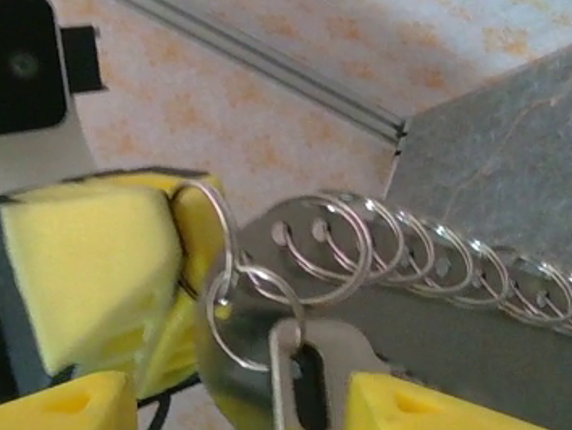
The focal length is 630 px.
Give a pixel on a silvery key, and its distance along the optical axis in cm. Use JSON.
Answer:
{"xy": [307, 393], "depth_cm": 10.9}

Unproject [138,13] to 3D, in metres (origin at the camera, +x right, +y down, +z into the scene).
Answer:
(-0.200, -0.271, 0.822)

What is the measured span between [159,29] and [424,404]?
820 millimetres

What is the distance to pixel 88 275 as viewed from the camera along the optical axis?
11.7 cm

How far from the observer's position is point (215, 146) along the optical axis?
0.85 meters

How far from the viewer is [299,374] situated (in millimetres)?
110

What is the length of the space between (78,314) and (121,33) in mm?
764

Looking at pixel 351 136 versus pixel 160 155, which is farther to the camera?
pixel 351 136

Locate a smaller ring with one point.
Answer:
(243, 319)

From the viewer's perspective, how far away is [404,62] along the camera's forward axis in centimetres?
77.1

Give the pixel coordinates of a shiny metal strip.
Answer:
(525, 312)

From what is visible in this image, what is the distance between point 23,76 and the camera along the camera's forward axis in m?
0.18

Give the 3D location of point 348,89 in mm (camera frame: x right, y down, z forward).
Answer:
(87, -178, 892)

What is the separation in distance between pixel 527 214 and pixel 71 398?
548 millimetres

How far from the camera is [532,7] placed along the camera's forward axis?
59.2cm

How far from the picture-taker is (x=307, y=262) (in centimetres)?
12.0

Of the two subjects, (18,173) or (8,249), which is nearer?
(8,249)

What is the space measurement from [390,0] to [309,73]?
9.12 inches

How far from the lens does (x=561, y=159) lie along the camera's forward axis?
56.3cm

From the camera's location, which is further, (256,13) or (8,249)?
(256,13)
